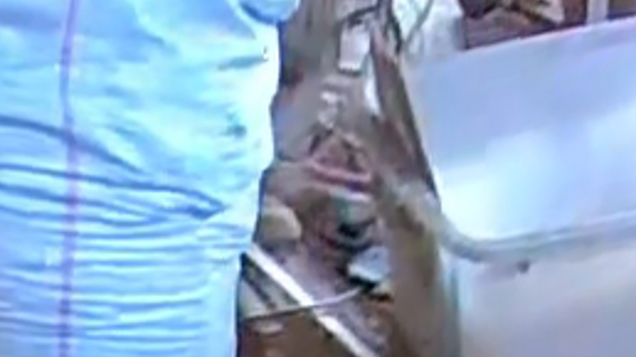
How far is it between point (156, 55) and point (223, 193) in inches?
6.24

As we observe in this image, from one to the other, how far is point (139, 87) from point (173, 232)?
15.1 centimetres

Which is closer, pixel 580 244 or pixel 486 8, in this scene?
pixel 580 244

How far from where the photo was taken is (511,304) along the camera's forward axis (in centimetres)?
164.5

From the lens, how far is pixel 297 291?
79.72 inches

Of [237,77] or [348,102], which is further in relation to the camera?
[348,102]

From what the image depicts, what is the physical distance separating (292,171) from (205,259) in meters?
0.65

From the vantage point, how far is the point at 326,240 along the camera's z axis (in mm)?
2104

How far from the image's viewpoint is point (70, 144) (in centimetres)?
137.0

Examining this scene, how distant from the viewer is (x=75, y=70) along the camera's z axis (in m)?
1.35

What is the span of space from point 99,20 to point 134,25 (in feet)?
0.10

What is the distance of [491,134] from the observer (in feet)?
6.19

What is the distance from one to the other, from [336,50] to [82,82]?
82.3 centimetres

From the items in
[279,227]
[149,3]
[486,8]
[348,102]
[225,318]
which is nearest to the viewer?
[149,3]

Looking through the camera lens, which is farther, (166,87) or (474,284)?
(474,284)

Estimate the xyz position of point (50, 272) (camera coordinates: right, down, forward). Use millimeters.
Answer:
(-254, 89, 1404)

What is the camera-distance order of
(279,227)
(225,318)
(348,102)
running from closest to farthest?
(225,318) → (279,227) → (348,102)

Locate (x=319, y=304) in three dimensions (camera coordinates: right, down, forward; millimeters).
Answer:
(2, 170, 2028)

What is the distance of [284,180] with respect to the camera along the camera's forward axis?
206.5 centimetres

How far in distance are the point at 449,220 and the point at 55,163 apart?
0.51 metres

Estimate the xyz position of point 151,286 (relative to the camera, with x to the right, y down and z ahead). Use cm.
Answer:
(-16.1, 10.5, 144.5)

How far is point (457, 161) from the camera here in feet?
5.90

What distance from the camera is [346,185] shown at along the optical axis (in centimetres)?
217.6
